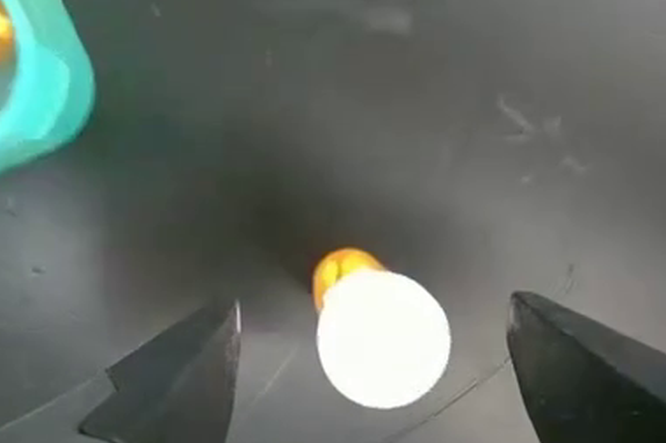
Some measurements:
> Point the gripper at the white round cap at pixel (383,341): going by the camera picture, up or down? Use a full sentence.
As shown by the wrist cam, the gripper reaches the white round cap at pixel (383,341) in aim by moving down.
